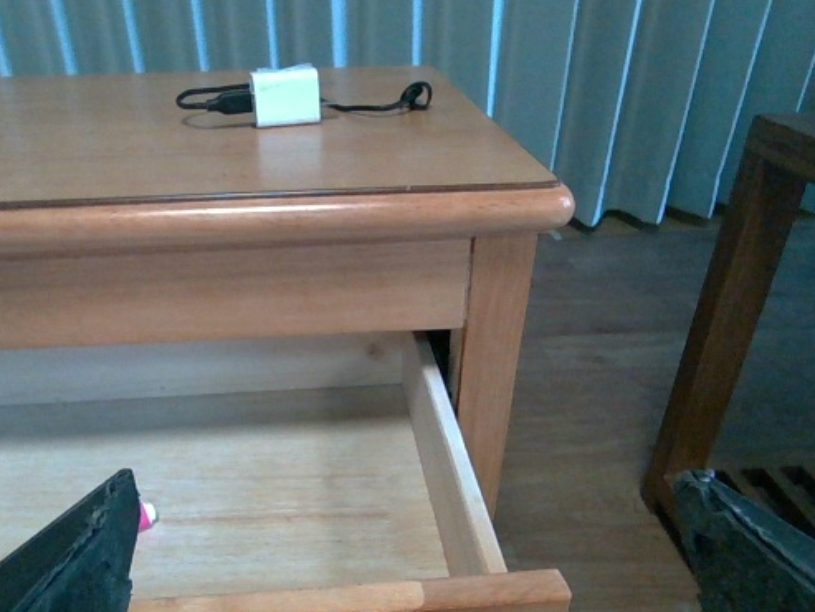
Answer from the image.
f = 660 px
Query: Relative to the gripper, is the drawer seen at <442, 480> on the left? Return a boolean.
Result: false
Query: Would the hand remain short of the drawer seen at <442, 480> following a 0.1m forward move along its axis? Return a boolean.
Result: true
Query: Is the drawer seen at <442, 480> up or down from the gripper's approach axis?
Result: down
